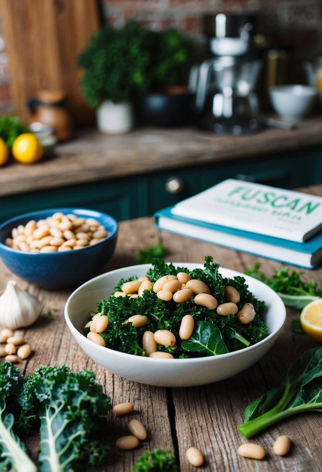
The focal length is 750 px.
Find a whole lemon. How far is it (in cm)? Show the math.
Pixel: (26, 148)
Endpoints: (18, 136), (36, 161)
Size in the image = √((36 - 18)² + (161 - 136)²) = 31 px
Real size ≈ 6.1 cm
Depth = focal length · real size / size in the image = 750 · 6.1 / 31 = 147.6 cm
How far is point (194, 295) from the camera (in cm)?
90.6
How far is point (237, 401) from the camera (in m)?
0.901
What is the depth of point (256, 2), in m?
1.856
